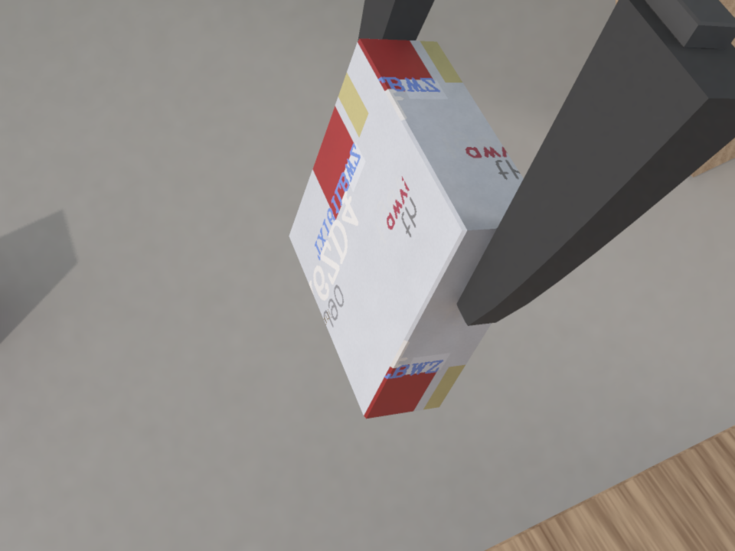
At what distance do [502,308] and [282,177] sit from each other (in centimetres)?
130.9

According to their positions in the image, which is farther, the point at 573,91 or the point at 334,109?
the point at 334,109

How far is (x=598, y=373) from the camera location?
119.4 centimetres

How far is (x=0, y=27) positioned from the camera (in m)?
1.996

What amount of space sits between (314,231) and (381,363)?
0.058 m

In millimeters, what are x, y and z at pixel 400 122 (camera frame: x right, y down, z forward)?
(9, -42, 261)

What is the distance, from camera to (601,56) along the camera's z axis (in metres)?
0.197

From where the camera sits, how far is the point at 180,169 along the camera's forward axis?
62.95 inches

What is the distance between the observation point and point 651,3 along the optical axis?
187mm

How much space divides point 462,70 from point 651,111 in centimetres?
145.2

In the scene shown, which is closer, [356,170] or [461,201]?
[461,201]

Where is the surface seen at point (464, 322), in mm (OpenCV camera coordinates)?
(27, 13, 272)

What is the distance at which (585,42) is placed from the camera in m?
1.578

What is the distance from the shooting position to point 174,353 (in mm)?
1359

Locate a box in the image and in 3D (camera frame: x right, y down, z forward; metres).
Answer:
(401, 223), at (0.009, -0.014, 0.265)

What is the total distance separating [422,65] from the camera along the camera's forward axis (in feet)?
0.923

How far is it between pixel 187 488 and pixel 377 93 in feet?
3.365

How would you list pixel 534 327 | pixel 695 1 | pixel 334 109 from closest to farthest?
1. pixel 695 1
2. pixel 334 109
3. pixel 534 327
